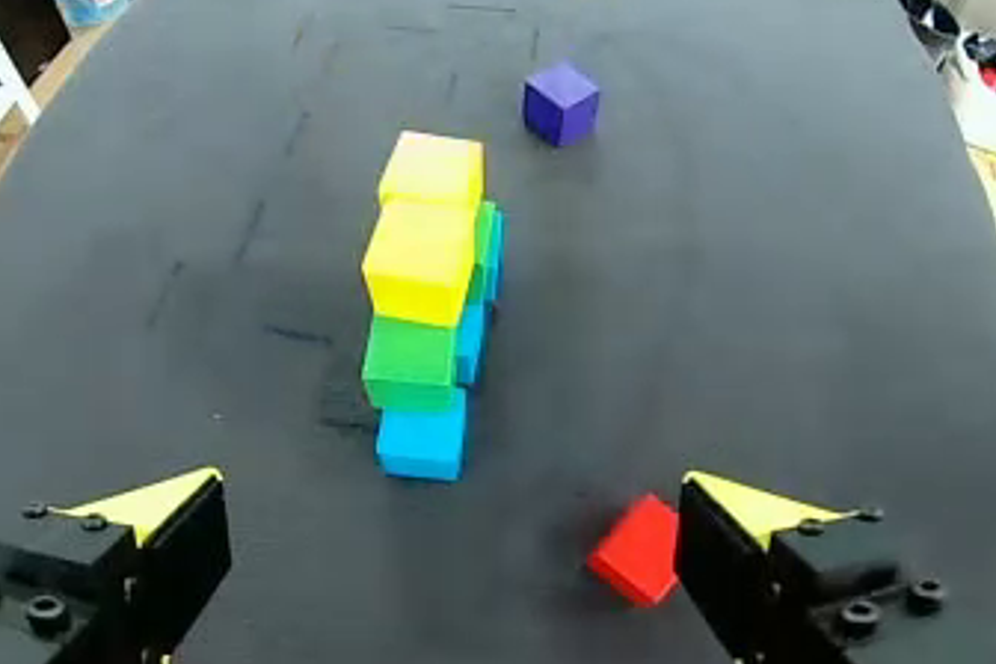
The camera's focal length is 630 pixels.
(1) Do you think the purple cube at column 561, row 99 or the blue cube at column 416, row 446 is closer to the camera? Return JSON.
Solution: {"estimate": "blue cube"}
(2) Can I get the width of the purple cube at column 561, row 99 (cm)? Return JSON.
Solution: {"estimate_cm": 4.1}
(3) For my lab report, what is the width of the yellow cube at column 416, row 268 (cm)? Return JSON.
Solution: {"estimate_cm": 3.4}
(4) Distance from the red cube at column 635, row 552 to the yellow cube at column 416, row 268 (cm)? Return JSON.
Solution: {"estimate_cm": 12.7}
